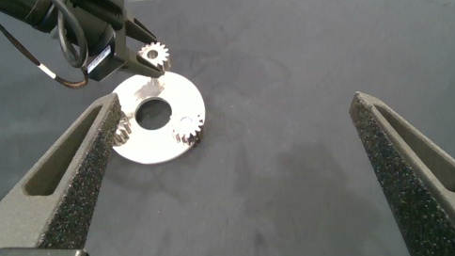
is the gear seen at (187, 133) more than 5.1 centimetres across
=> nope
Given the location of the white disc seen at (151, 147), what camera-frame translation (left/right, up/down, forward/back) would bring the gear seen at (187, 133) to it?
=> left: 4.6 centimetres; down: 1.9 centimetres; forward: 1.1 centimetres
